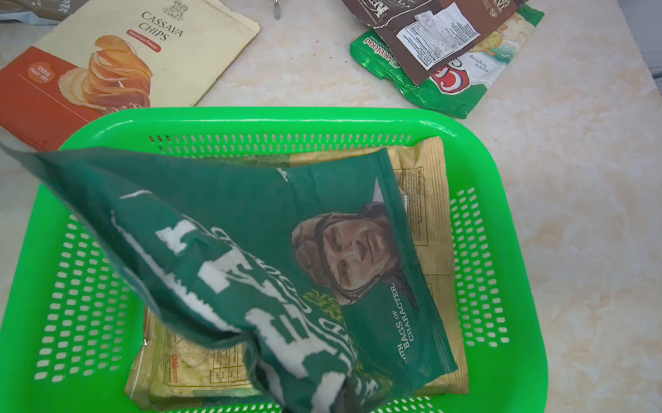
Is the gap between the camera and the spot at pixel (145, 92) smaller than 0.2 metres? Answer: no
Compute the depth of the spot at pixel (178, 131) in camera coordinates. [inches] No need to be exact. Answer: 10
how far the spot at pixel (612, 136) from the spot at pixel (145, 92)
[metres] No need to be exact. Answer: 0.62
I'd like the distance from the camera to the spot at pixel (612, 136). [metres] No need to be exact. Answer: 0.41
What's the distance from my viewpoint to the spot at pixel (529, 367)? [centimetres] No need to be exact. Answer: 20
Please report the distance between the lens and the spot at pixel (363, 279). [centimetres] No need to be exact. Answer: 25
